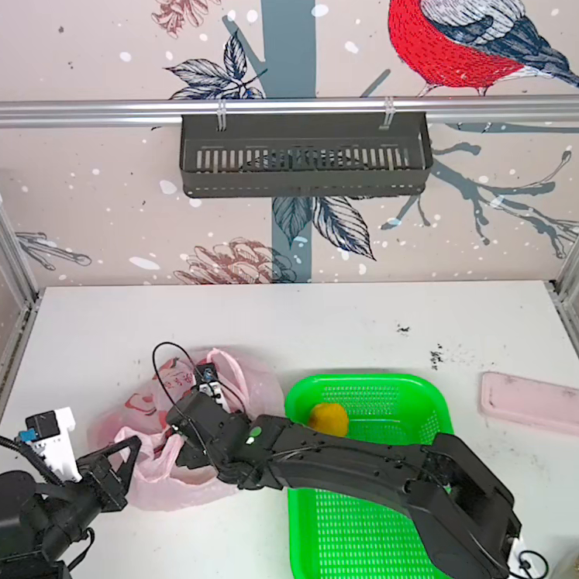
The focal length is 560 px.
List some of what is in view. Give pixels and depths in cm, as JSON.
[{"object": "black hanging wire basket", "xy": [222, 155], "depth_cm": 97.4}]
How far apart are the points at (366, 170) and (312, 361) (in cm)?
38.5
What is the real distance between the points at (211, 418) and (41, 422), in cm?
20.0
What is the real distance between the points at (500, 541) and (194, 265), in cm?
88.6
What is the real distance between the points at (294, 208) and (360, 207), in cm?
13.3
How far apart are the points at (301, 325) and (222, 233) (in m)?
0.26
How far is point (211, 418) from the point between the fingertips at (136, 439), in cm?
12.5
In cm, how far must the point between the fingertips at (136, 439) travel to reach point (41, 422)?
13.6
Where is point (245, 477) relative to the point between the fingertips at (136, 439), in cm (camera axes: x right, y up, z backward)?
15.0, -2.6, 9.8
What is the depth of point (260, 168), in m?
1.09
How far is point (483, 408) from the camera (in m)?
1.03
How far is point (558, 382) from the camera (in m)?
1.08
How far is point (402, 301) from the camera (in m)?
1.23
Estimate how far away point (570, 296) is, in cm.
128.2
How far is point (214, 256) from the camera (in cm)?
124.3
